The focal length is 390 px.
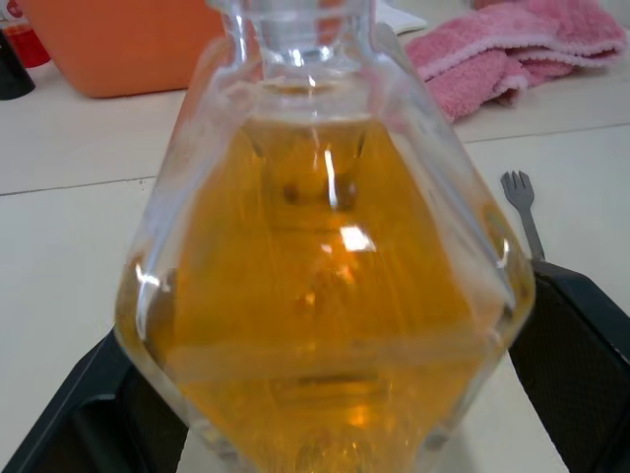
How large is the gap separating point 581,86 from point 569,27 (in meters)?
0.05

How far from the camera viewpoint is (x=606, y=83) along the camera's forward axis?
308 millimetres

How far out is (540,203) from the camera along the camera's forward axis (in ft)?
0.67

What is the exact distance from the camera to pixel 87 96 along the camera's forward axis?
1.129 feet

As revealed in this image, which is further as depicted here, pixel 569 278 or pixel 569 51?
pixel 569 51

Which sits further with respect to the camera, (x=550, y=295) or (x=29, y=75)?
(x=29, y=75)

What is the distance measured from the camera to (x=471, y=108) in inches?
10.45

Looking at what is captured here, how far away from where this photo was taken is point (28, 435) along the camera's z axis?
5.5 centimetres

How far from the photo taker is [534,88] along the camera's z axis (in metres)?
0.31

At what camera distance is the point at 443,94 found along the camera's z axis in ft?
0.86

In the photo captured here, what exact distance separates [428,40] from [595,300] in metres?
0.28

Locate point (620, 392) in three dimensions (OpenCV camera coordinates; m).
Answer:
(0.044, 0.022, 0.054)

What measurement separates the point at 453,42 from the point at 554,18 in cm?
9.8

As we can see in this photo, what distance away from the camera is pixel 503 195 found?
203 millimetres

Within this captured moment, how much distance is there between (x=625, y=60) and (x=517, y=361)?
15.47 inches

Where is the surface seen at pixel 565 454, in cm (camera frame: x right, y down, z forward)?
(4.2, 3.7, 6.3)

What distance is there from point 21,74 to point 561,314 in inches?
17.94

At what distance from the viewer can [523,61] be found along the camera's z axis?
0.993 feet

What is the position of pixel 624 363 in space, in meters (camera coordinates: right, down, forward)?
(0.044, 0.018, 0.054)

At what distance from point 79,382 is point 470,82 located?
0.28 meters

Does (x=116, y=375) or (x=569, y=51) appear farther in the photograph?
(x=569, y=51)
